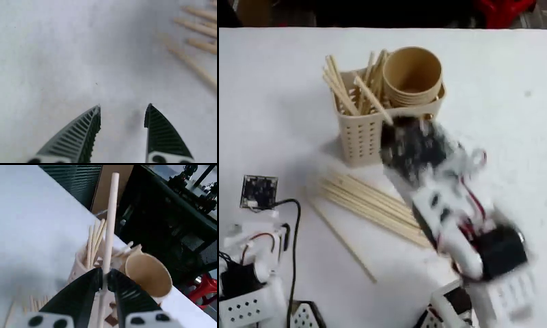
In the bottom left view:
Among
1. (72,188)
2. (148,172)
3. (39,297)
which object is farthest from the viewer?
(148,172)

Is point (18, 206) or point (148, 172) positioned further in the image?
point (148, 172)

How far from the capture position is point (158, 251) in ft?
2.40

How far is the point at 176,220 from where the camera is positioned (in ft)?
1.86

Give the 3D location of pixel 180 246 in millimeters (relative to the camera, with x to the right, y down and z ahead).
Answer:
(286, 0, 645)

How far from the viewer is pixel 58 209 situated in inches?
19.71

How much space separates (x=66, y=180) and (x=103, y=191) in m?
0.33

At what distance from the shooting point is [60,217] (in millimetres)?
481

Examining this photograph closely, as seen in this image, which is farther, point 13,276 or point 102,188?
point 102,188

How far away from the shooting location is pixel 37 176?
22.05 inches

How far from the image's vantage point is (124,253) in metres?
0.25

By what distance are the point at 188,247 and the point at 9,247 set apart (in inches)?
23.93

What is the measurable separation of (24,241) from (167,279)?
0.34 m

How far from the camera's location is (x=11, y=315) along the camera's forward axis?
0.28 meters

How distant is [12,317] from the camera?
0.28m

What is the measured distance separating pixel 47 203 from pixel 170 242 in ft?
1.64

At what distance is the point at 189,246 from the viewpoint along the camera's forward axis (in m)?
0.61

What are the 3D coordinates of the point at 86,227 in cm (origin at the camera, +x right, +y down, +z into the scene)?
(-8.4, -6.4, 50.4)

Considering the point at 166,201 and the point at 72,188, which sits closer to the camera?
the point at 166,201

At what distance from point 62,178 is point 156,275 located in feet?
3.01

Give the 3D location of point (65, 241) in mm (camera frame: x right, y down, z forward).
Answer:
(-131, -15, 432)

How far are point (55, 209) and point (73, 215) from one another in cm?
5.6

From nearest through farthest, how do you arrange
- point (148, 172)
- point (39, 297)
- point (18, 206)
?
point (39, 297) → point (18, 206) → point (148, 172)
